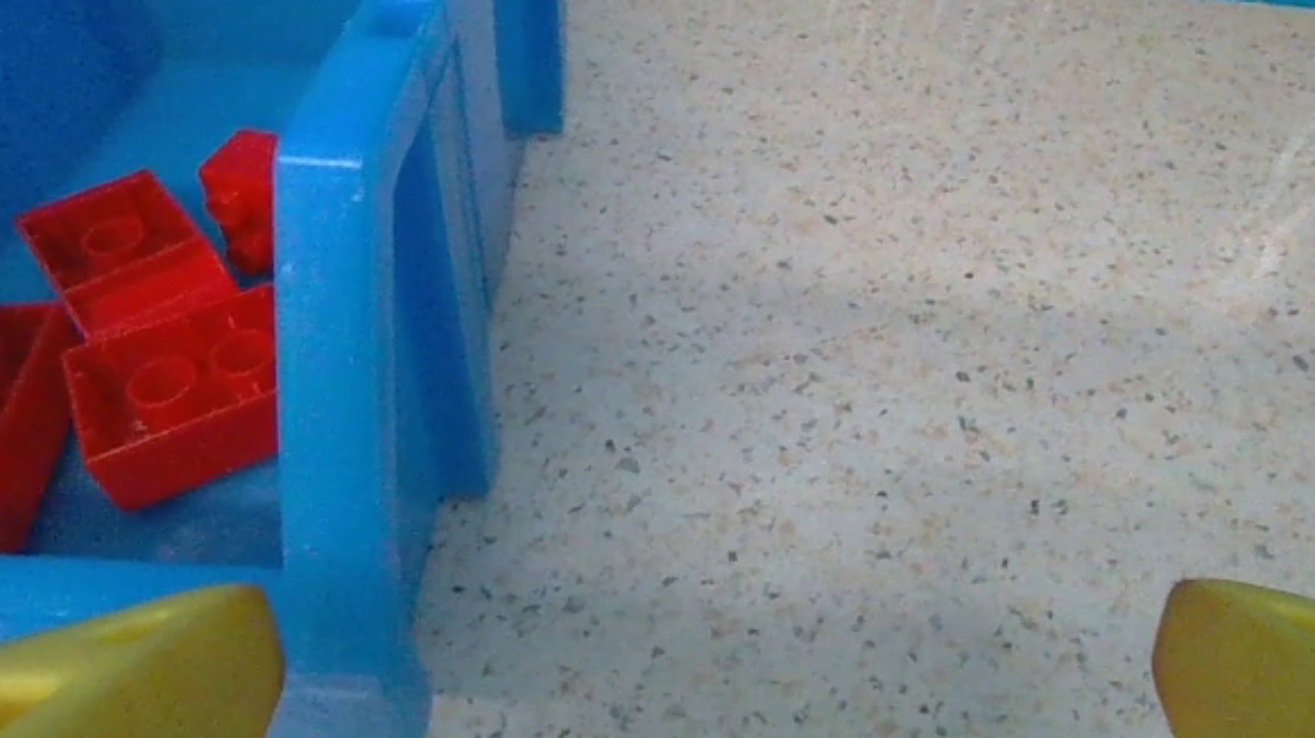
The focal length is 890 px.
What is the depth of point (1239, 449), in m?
0.221
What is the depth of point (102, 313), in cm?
19.4
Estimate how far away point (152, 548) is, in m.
0.179
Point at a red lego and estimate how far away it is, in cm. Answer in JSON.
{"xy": [23, 422], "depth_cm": 17.4}
